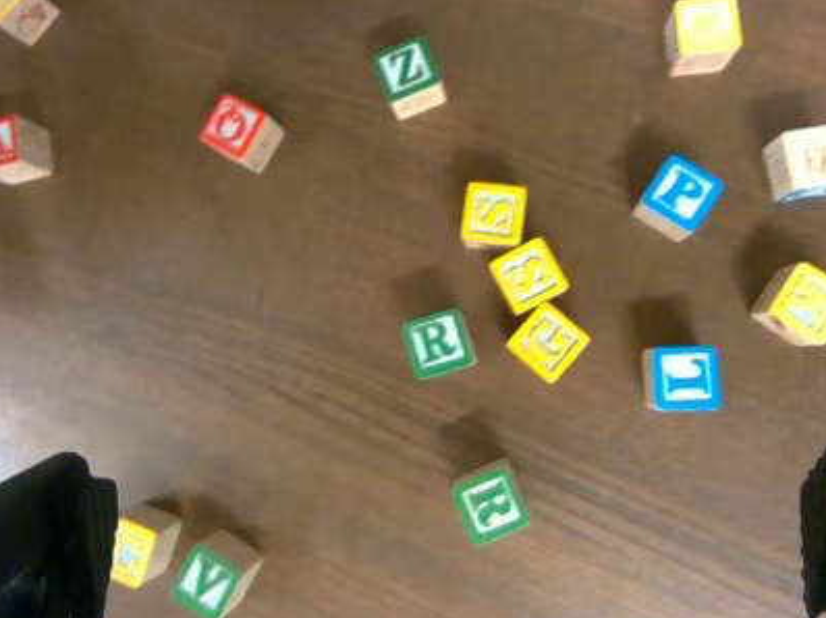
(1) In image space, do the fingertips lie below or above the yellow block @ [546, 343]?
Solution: below
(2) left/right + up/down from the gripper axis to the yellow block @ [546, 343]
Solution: right by 6.1 centimetres, down by 11.2 centimetres
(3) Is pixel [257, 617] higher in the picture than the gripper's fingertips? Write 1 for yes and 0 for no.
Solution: 0
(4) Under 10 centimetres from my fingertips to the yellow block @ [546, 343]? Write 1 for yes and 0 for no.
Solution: 0
